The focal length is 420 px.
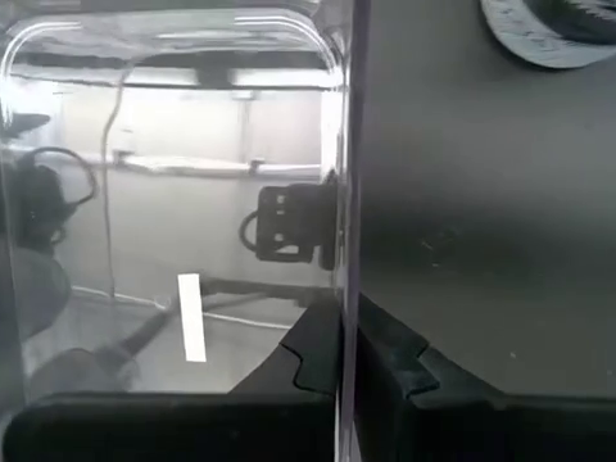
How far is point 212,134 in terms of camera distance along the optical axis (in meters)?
0.170

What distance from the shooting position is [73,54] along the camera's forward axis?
0.576 feet

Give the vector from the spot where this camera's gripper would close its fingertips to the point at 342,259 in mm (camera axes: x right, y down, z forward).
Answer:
(5, -8, 59)

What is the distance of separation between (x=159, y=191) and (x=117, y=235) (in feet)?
0.095

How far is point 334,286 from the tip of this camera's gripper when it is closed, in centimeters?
6.2

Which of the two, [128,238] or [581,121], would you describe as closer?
[581,121]

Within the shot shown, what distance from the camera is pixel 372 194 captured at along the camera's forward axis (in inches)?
6.48

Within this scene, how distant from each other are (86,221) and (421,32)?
6.31 inches

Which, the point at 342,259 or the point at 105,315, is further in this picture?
the point at 105,315

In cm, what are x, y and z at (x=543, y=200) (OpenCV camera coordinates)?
(8.7, -1.1, 15.5)

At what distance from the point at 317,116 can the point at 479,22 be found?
0.066m

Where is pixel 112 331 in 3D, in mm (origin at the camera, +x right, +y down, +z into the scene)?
(-91, 47, 191)

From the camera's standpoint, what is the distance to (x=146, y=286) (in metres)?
0.185

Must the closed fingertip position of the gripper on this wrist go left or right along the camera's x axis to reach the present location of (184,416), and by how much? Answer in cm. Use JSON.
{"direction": "left", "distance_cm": 1.9}

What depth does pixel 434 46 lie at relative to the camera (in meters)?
0.153

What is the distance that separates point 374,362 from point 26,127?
7.52 inches

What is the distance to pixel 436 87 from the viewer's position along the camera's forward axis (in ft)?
0.508

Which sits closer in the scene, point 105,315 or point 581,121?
point 581,121

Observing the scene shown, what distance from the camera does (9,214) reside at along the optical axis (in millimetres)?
193

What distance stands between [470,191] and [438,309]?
4.8 centimetres

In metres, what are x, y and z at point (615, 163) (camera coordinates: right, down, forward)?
(0.109, -0.024, 0.149)

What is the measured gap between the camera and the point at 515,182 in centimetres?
15.6

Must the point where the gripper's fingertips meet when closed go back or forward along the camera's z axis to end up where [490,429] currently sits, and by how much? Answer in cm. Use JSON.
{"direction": "back", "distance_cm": 7.0}

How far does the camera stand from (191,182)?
0.573 feet

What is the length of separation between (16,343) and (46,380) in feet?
0.079
